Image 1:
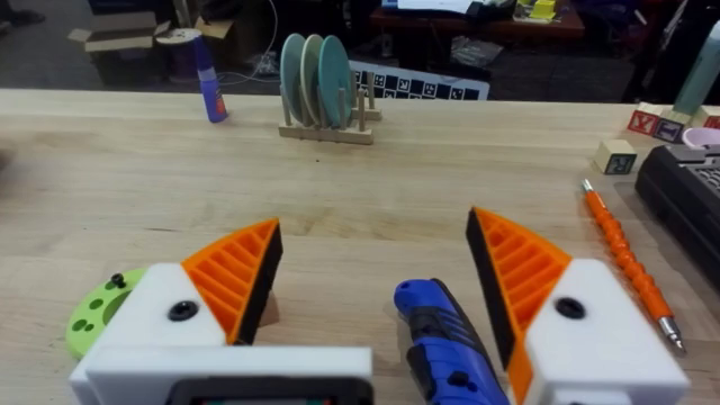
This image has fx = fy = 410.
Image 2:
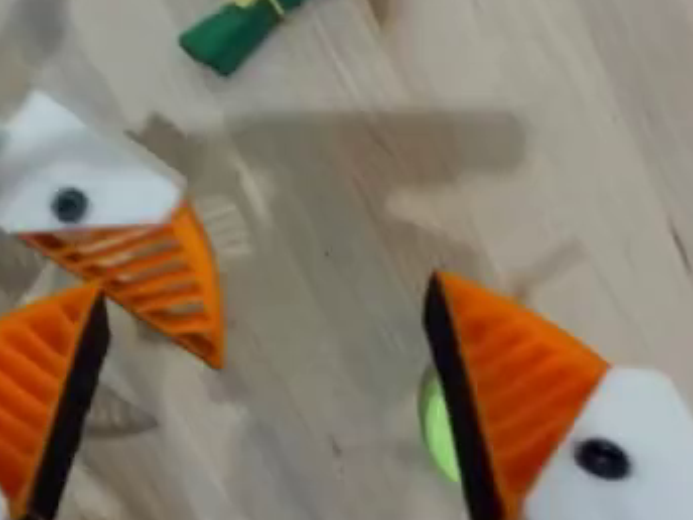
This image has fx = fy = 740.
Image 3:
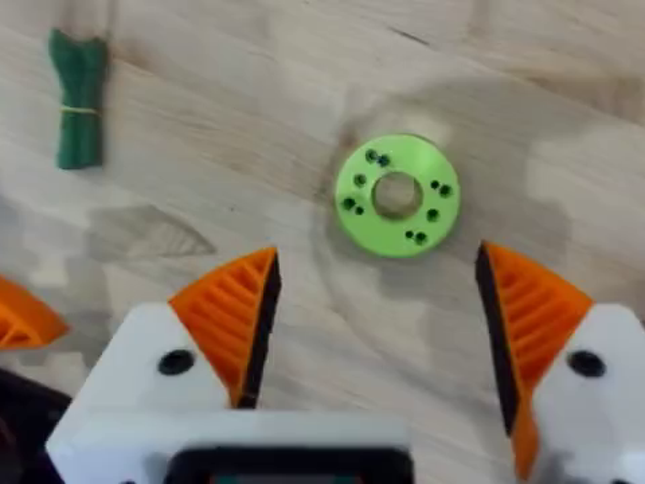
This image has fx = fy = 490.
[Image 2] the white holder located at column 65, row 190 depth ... 0.20 metres
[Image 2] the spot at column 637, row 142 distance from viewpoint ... 0.41 metres
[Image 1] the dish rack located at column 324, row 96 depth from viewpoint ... 0.51 metres
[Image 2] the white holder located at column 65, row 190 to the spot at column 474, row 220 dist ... 0.25 metres
